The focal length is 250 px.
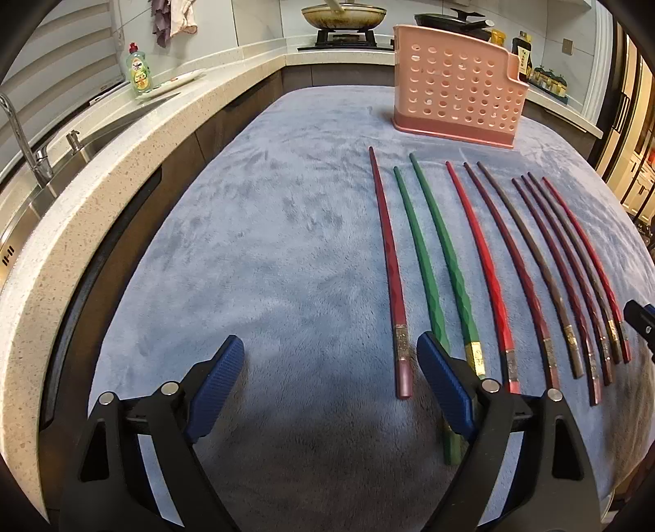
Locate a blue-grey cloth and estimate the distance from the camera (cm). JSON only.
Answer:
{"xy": [266, 254], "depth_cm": 17.0}

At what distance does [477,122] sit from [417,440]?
34.5 centimetres

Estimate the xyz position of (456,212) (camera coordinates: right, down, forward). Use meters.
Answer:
(0.105, -0.044, 0.185)

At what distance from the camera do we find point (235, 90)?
348mm

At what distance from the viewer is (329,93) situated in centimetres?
41.0

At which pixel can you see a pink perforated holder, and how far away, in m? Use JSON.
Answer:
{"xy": [455, 88], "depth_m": 0.217}

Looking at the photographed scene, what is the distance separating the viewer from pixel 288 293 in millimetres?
151

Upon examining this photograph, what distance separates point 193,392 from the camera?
69 mm

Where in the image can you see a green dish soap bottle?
(139, 72)

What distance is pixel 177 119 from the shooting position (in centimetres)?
22.9

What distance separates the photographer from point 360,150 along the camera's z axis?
9.83 inches

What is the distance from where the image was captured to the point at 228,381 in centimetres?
9.6

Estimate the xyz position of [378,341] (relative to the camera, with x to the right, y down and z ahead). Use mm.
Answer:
(27, 41, 130)

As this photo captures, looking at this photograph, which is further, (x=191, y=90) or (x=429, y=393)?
(x=191, y=90)

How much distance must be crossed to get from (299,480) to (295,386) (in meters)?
0.05

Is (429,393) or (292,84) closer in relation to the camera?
(429,393)

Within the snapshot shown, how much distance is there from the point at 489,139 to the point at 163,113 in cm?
44.3

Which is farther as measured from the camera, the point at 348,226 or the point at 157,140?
the point at 157,140

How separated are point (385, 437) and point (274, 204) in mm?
183

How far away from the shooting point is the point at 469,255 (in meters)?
0.16
